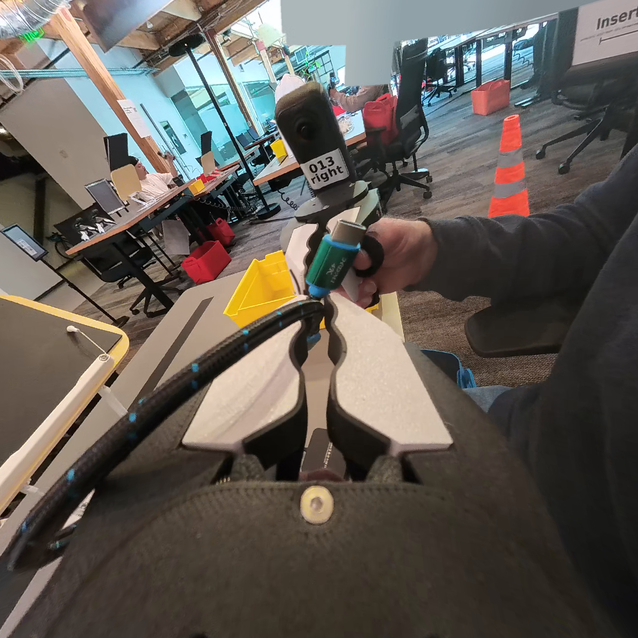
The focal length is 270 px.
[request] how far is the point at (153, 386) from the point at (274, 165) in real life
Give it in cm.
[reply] 179.7 cm
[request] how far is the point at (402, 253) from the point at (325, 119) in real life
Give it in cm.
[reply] 13.3 cm
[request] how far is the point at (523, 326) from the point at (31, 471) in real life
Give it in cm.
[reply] 61.0 cm
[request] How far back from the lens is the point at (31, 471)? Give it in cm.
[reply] I'd say 32.3 cm.
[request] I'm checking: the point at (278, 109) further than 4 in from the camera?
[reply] yes
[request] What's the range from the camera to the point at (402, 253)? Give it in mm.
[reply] Somewhere near 267 mm.
